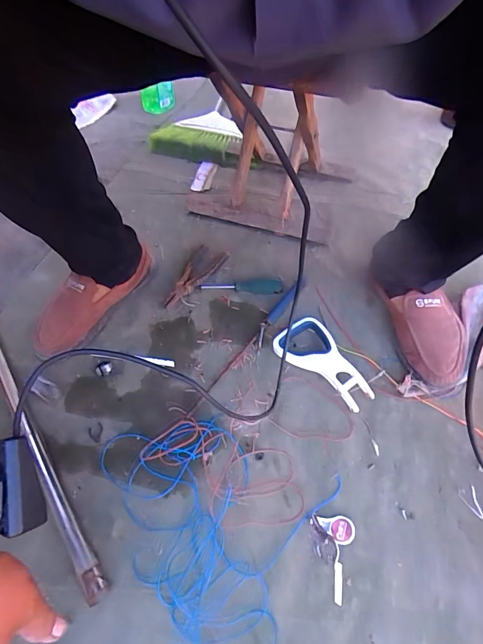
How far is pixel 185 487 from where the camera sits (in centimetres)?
47.0

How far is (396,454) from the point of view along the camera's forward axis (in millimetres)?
488

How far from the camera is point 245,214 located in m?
0.766

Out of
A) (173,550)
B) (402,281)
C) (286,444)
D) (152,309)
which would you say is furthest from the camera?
(152,309)

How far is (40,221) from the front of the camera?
0.474 metres

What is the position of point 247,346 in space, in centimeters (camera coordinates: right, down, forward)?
(0.9, 4.0, 59.8)

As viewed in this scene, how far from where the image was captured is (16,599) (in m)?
0.266

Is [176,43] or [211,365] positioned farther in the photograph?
[211,365]

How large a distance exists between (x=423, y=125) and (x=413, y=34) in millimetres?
972

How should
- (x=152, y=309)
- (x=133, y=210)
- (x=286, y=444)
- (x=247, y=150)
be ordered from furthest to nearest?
(x=133, y=210) > (x=247, y=150) > (x=152, y=309) > (x=286, y=444)

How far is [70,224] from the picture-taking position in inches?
19.21

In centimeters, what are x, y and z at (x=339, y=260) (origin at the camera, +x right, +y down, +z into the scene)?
(18.8, -11.9, 70.6)

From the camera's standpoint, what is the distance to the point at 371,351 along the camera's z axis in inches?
23.40

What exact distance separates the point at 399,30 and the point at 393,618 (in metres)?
0.513

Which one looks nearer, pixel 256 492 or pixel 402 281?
pixel 256 492

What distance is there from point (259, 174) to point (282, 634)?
2.855 feet

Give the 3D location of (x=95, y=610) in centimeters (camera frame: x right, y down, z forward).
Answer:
(-16.0, 31.6, 40.3)

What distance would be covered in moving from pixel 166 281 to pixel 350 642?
0.559 metres

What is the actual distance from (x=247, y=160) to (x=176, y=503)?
2.018 feet

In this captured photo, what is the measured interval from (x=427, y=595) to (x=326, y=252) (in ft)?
1.759

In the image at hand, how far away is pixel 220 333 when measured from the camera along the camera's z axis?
0.614 m

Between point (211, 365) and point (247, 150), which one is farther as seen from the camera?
point (247, 150)

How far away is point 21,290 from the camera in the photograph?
0.674 meters
